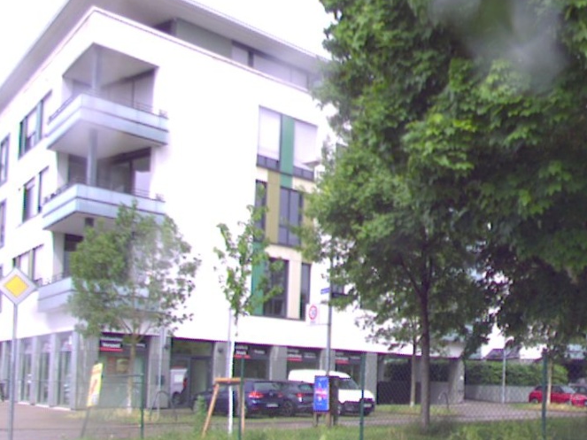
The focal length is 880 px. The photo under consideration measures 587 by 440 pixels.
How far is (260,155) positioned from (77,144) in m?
8.53

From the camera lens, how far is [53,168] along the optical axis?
42.7 metres

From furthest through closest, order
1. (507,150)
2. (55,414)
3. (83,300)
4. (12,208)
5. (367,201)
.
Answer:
(12,208) → (55,414) → (83,300) → (367,201) → (507,150)

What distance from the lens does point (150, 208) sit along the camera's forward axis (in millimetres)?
39163

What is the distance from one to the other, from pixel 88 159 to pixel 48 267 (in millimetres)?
6178

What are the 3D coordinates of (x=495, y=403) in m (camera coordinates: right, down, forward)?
(13.20, 11.70, 56.39)

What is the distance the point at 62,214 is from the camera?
3839 centimetres

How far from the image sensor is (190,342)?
40.4m

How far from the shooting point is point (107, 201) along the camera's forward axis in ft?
124

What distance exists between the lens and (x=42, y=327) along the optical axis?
4196cm

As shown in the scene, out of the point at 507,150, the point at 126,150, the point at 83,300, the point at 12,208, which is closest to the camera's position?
the point at 507,150

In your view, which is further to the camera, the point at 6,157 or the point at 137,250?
the point at 6,157

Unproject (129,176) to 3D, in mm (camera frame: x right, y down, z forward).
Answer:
(-7565, -1882, 45096)

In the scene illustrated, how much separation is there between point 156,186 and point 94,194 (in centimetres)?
337

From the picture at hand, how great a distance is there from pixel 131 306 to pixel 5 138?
84.0 ft

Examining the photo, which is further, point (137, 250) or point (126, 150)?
point (126, 150)

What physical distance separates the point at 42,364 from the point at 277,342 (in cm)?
1064

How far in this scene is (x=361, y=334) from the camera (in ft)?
157

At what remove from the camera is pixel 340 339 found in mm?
46682

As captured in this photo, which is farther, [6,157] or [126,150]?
[6,157]

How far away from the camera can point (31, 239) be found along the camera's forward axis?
45.5 metres

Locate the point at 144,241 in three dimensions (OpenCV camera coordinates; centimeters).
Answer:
(-505, 82, 3267)

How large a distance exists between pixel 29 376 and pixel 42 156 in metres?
10.0
